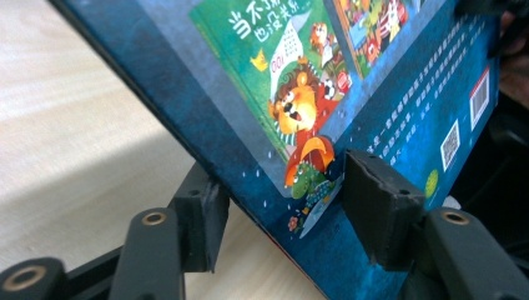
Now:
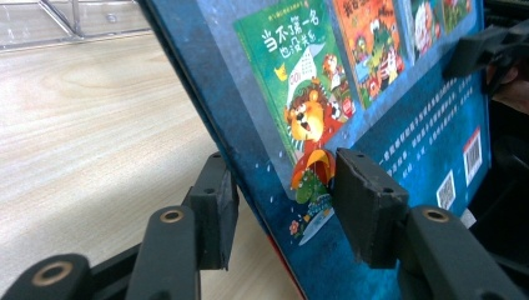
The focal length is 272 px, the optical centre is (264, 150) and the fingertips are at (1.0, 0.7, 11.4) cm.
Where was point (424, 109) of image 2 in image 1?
[430, 61]
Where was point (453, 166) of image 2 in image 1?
[459, 115]
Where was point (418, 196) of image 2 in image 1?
[422, 155]
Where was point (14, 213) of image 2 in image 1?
out of view
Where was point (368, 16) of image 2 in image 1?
out of view
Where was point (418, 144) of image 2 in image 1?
[422, 101]
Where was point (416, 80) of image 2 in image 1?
[421, 29]
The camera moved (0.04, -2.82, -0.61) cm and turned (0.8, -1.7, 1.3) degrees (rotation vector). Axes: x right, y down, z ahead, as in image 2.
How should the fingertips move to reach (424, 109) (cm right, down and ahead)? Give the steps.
Same point in image 1: (430, 61)
Lens distortion: small
With the camera's turn undone = (430, 61) rotated by (-0.8, 1.7, -1.3) degrees = (438, 60)
Disparity in y = 60 − 109 = -49 px
Pixels from centre = 60 − 150 = -90 px
Depth = (focal length × move down − pixels from centre × move ahead) ÷ disparity = (272 × (-2.82) − (-90) × (-0.61)) ÷ (-49) = (-767.04 − 54.9) ÷ (-49) = -821.94 ÷ (-49) = 16.8 cm
Right of the camera = (x − centre x) × depth ÷ focal length = (424 − 264) × 16.8 ÷ 272 = 9.9 cm
Down from the camera = (y − centre y) × depth ÷ focal length = (109 − 150) × 16.8 ÷ 272 = -2.5 cm
Offset = (right, down, depth) − fingertips = (9.9, -2.5, 16.8) − (1.0, 0.7, 11.4) = (8.9, -3.2, 5.4) cm
Is that point where the fingertips would close? no
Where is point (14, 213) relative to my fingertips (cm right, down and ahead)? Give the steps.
Same point in image 1: out of view, so can't triangulate
Estimated depth ≈ 13.1 cm
Right of the camera ≈ -12.2 cm
Down from the camera ≈ 3.1 cm
Offset = (right, down, depth) − fingertips = (-12.2, 3.1, 13.1) − (1.0, 0.7, 11.4) = (-13.2, 2.4, 1.7) cm
Is that point where the fingertips would close? no
